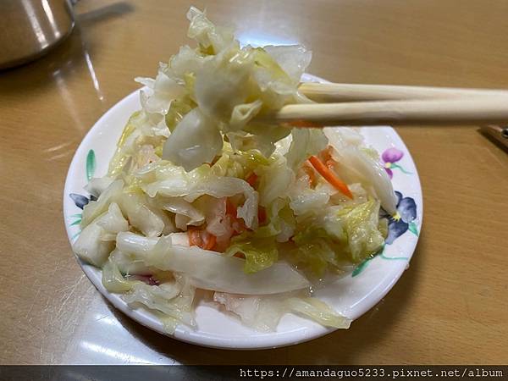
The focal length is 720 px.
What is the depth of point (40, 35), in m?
0.430
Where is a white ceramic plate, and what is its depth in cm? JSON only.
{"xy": [289, 326], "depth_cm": 28.5}
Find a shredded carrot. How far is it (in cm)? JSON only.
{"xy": [330, 176], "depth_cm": 32.1}
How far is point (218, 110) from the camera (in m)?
0.263
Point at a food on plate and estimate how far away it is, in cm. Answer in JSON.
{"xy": [231, 190], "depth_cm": 29.4}
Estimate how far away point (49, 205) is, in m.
0.362
